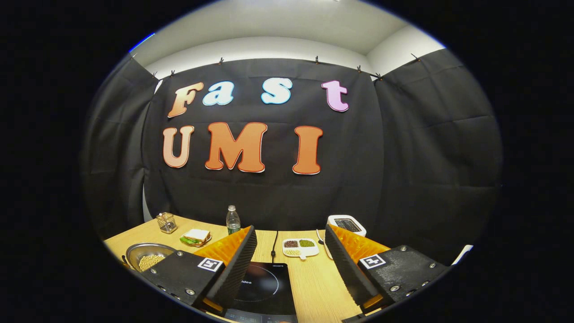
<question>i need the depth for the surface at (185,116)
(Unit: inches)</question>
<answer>approx. 29.1 inches</answer>
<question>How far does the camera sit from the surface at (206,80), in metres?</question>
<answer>approx. 0.747 metres</answer>
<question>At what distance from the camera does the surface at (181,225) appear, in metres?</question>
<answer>approx. 0.627 metres</answer>
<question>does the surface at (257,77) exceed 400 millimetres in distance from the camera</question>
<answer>yes</answer>
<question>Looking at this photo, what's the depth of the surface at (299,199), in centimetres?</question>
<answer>approx. 80.8 centimetres</answer>
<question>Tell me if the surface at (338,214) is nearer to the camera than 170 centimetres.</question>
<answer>yes</answer>
